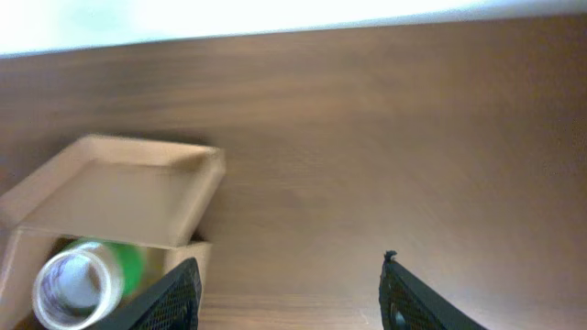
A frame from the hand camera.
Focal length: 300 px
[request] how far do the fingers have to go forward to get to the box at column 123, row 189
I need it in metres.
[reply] Approximately 0.28 m
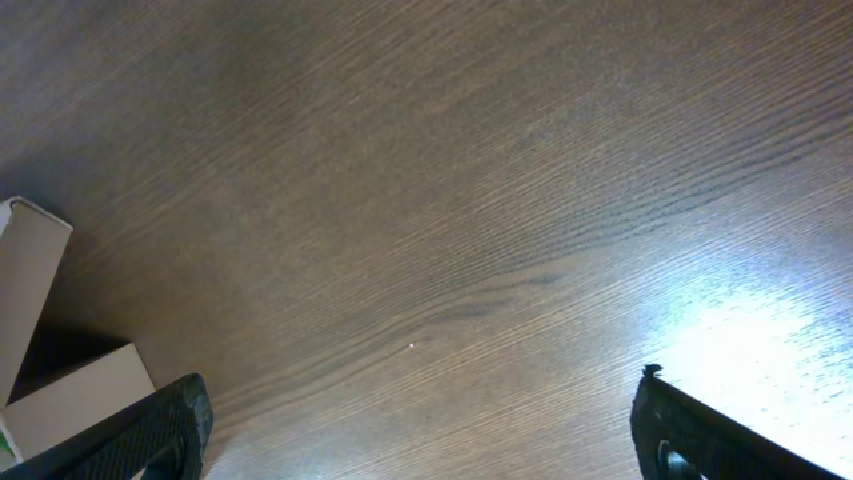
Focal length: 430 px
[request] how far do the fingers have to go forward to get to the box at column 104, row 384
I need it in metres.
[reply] Approximately 0.17 m
